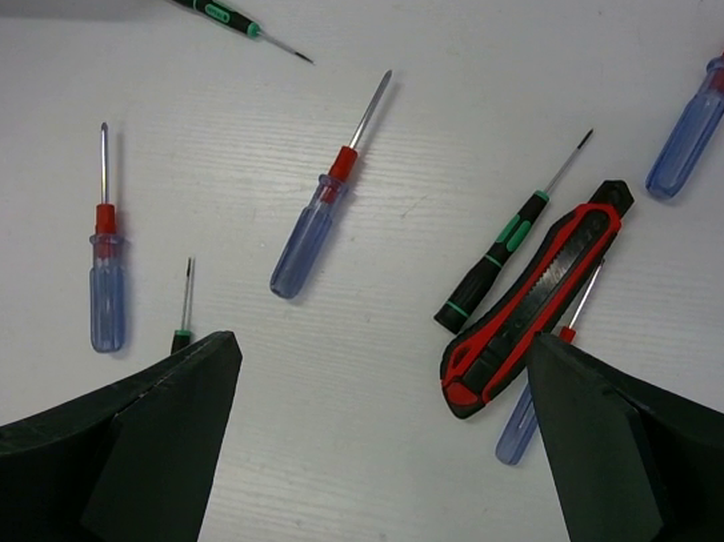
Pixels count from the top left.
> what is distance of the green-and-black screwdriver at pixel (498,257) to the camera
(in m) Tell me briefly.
0.300 metres or so.
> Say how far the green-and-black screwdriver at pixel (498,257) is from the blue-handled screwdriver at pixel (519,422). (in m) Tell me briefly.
Around 0.093 metres, point to point.
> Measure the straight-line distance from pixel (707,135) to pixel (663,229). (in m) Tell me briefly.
0.055 metres
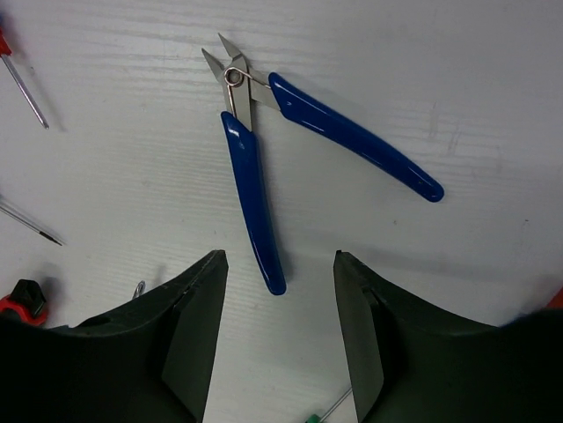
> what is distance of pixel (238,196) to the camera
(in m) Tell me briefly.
0.166 metres or so.
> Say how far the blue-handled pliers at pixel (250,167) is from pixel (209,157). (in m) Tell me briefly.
Around 0.024 metres, point to point.
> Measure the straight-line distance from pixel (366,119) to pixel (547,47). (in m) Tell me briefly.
0.074 metres
